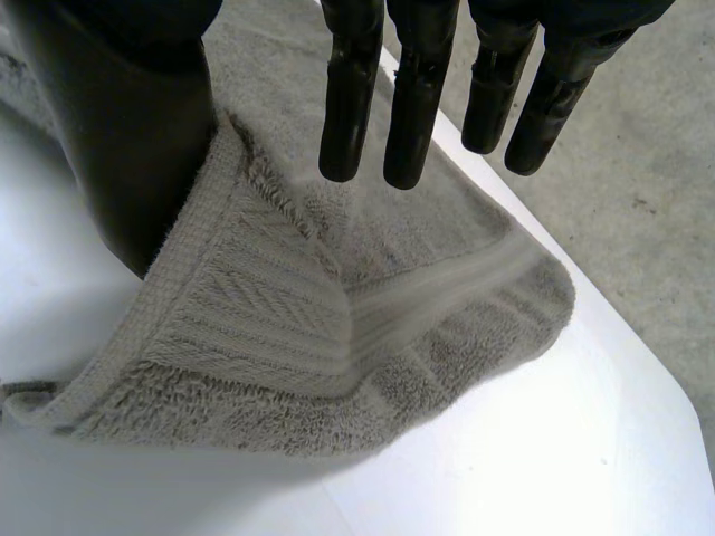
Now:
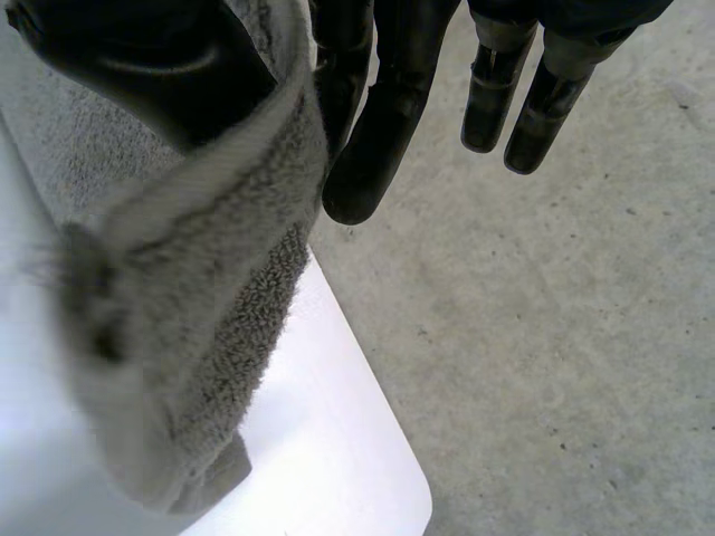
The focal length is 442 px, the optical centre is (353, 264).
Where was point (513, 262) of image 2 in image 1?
out of view
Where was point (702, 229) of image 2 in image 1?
out of view
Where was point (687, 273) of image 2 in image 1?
out of view
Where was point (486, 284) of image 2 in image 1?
out of view
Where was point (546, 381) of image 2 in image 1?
out of view
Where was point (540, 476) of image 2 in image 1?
out of view
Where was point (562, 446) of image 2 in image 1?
out of view
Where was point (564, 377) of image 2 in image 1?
out of view
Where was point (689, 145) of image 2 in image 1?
out of view
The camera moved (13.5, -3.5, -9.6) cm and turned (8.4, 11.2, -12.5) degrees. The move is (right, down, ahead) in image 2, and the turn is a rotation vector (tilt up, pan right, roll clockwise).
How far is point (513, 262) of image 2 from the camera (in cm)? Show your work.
Same point in image 1: out of view, so can't triangulate
Estimated depth ~ 64.8 cm
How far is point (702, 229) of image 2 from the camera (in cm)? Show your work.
Same point in image 1: out of view, so can't triangulate
Estimated depth ~ 55.8 cm
